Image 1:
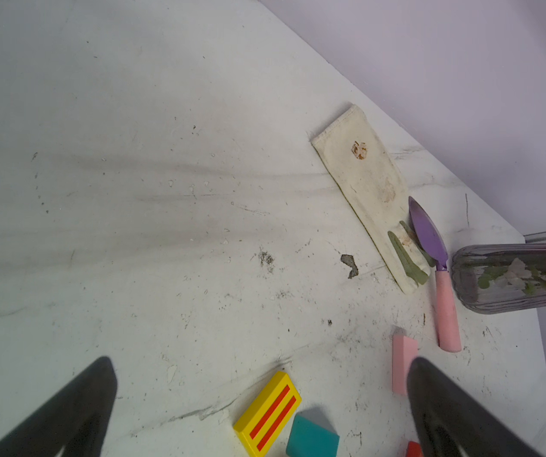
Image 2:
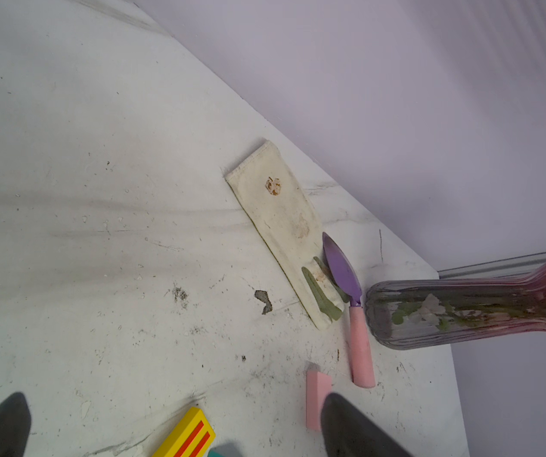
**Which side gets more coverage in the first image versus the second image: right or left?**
left

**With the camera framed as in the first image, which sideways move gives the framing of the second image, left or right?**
right

